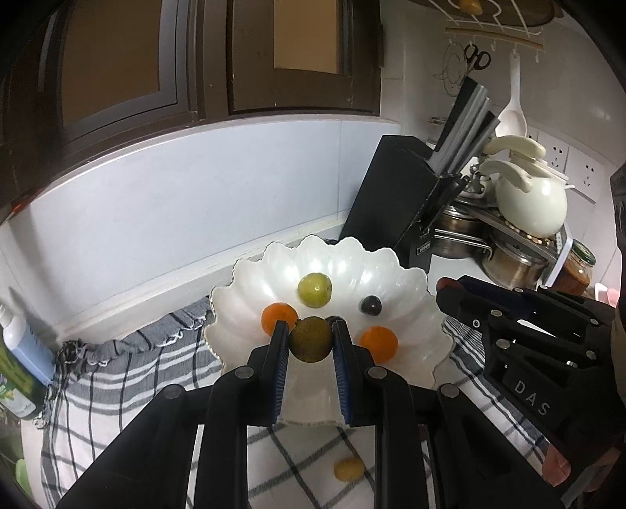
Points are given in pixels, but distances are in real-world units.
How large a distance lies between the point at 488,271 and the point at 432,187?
0.922 feet

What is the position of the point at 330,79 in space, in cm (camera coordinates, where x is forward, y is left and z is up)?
(37.1, -4.0, 37.1)

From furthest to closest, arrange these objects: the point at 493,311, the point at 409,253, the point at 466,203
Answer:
the point at 466,203, the point at 409,253, the point at 493,311

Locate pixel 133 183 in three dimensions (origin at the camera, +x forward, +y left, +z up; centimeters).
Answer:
(22.9, 22.3, 10.5)

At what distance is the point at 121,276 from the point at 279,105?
0.38m

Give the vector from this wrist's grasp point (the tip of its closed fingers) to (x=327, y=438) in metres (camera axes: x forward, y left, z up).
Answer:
(0.072, -0.018, -0.143)

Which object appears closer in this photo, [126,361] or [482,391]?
[482,391]

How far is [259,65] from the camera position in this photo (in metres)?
0.29

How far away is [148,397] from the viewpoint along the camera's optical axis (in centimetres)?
21.9

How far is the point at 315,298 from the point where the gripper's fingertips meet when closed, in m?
0.20

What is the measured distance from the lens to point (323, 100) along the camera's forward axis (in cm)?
39.0

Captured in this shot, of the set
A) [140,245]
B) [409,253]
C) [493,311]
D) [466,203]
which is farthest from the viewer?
[466,203]

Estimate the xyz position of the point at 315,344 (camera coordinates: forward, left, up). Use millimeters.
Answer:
(109, -3, -37)

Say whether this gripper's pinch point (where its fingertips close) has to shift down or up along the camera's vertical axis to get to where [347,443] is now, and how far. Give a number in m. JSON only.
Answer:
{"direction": "down", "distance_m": 0.148}

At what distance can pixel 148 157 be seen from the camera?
0.23 meters

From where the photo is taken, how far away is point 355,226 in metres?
0.41

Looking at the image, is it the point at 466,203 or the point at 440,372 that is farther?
the point at 466,203

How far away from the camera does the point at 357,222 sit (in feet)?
1.33

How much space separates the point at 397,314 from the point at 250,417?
0.29 m

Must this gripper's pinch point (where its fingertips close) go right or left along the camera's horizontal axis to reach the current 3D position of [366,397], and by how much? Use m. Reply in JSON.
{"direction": "right", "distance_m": 0.018}

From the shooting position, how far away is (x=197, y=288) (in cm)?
34.7

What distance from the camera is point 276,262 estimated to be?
1.167 ft

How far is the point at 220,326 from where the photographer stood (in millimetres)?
256

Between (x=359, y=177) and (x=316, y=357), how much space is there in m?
0.43

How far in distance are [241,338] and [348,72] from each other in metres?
0.54

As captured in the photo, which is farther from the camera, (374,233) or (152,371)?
(374,233)

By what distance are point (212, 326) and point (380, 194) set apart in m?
0.29
